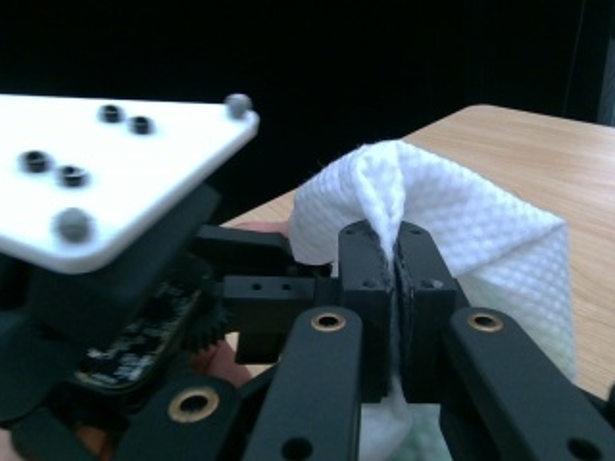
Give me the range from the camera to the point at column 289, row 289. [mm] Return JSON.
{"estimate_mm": 135}
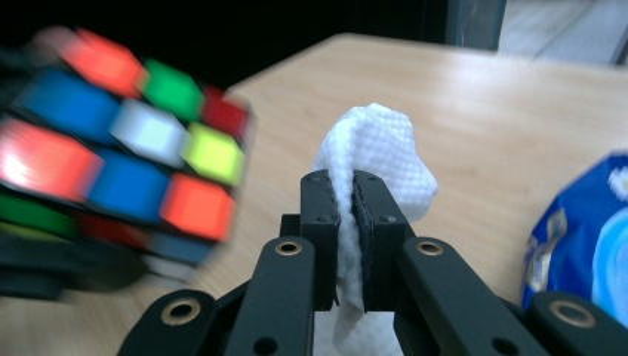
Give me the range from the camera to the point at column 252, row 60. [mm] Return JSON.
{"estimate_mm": 1190}
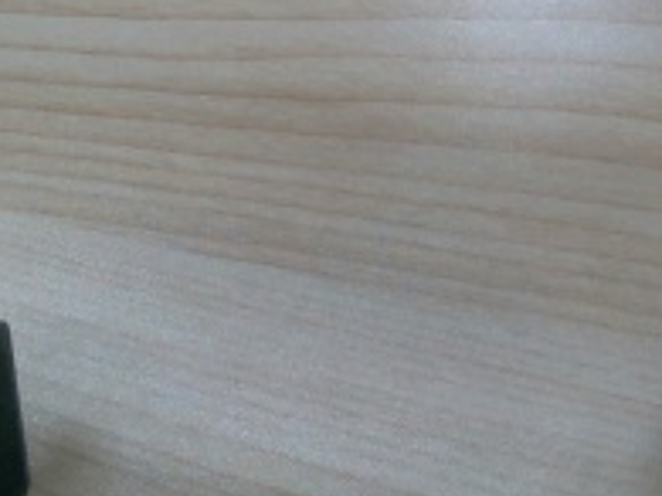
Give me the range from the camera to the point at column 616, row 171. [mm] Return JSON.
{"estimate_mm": 120}
